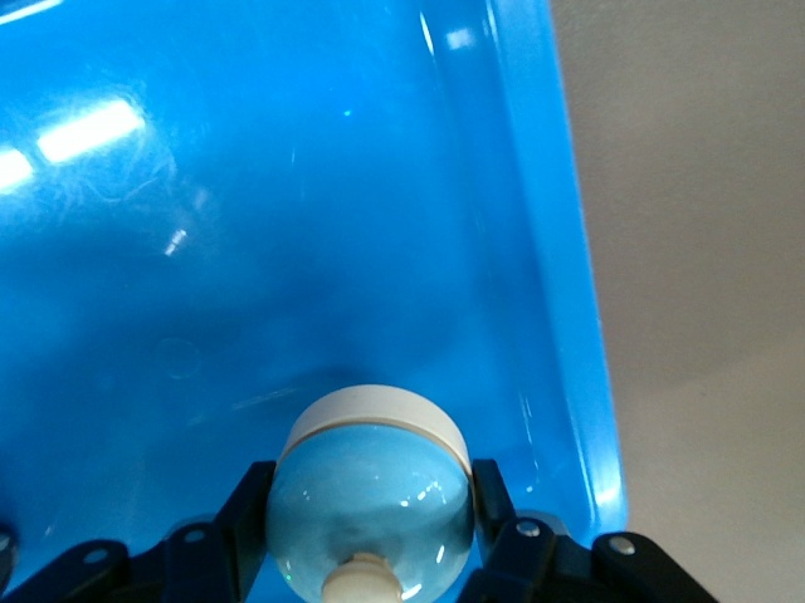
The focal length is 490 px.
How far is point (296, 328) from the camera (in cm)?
17.1
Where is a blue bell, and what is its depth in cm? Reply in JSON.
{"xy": [371, 504], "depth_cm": 12.1}
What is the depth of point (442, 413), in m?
0.15
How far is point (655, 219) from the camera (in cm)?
16.5
